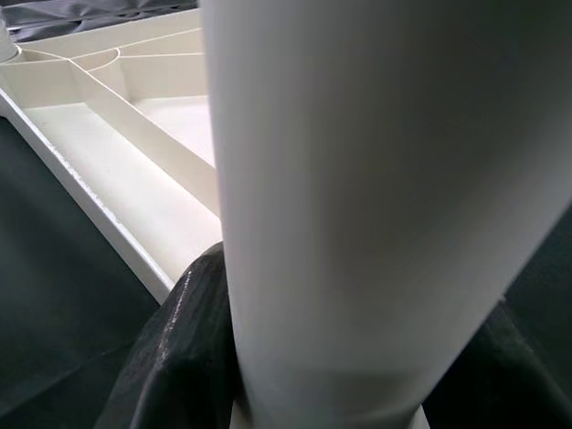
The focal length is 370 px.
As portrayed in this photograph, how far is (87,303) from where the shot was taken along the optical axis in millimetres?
146

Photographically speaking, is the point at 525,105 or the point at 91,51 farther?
the point at 91,51

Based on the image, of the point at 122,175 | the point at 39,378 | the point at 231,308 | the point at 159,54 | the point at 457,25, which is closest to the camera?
the point at 457,25

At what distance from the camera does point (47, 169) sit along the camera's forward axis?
20.7 cm

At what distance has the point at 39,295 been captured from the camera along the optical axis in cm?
14.7

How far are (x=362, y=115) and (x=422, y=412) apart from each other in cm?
5.2

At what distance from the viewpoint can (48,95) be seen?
26.7 centimetres

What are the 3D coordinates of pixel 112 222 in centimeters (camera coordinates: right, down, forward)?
(-7.2, 0.3, 15.2)

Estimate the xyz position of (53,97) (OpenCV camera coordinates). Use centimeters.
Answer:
(-17.1, -8.6, 26.8)

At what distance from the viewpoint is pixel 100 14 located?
451mm

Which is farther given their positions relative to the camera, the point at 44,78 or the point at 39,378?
the point at 44,78

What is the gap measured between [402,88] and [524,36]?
0.013 meters

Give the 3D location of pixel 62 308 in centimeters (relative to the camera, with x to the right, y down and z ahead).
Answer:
(-8.7, 3.7, 14.4)

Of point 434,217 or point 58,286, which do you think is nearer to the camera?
point 434,217

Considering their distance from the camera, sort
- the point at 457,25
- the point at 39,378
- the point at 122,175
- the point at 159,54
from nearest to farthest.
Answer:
the point at 457,25, the point at 39,378, the point at 122,175, the point at 159,54

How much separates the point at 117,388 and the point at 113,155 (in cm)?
19.7

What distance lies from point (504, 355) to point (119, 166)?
0.690 ft

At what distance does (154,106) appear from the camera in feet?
0.896

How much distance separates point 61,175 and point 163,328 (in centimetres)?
16.7

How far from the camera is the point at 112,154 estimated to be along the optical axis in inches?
8.84

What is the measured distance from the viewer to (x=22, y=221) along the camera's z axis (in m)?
0.176

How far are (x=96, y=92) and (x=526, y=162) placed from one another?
0.276m

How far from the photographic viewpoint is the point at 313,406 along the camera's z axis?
5.8 cm
